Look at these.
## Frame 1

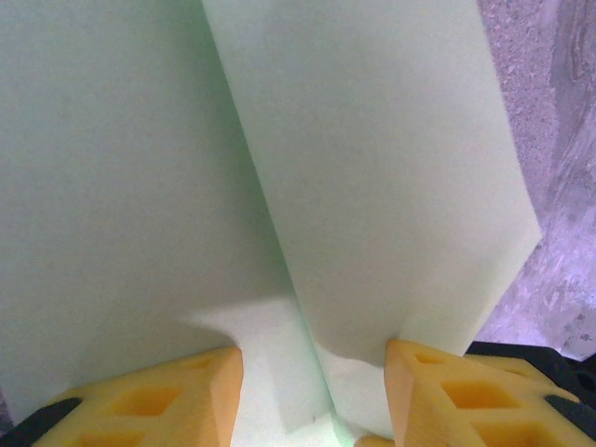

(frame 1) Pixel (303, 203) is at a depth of 8.4 cm.
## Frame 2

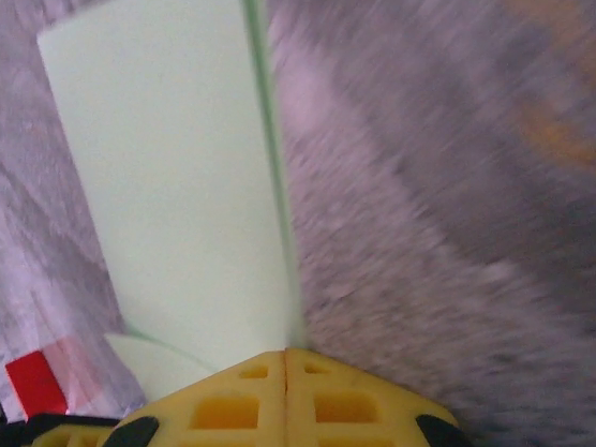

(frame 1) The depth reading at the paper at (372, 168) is 8.7 cm.
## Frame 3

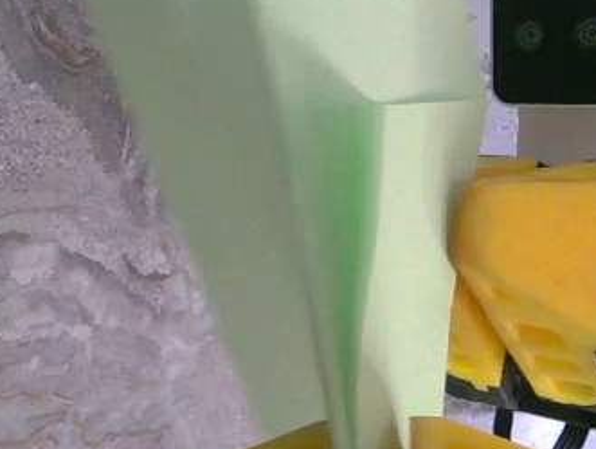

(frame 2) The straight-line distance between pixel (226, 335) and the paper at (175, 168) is 4.7 cm.
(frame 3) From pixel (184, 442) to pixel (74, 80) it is 20.0 cm.
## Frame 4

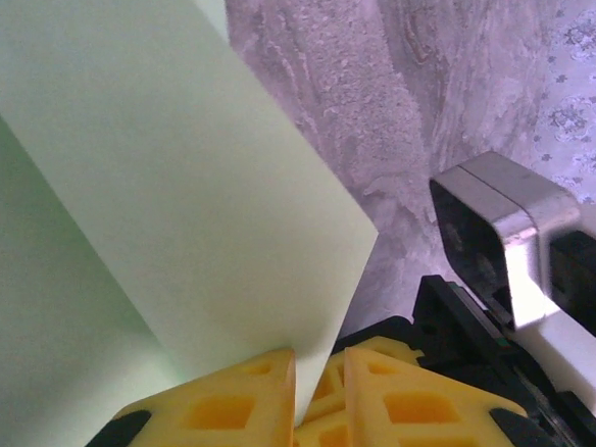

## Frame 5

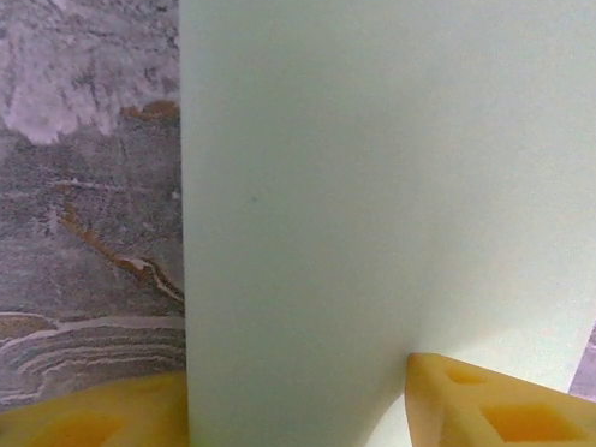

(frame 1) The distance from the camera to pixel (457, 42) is 9.2 cm.
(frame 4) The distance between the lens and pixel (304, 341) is 11.5 cm.
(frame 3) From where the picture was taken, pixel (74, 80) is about 28.6 cm away.
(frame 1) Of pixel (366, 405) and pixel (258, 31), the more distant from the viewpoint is pixel (366, 405).
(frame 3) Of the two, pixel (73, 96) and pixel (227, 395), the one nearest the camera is pixel (73, 96).
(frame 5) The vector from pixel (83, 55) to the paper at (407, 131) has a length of 4.8 cm.
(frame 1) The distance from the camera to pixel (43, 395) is 6.4 cm.
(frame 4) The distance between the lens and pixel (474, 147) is 30.1 cm.
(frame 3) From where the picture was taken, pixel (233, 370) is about 43.2 cm away.
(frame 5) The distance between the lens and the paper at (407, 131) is 7.4 cm.
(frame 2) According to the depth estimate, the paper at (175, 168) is 10.6 cm from the camera.
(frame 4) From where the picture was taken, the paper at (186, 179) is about 8.8 cm away.
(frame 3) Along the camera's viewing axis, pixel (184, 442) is 38.5 cm out.
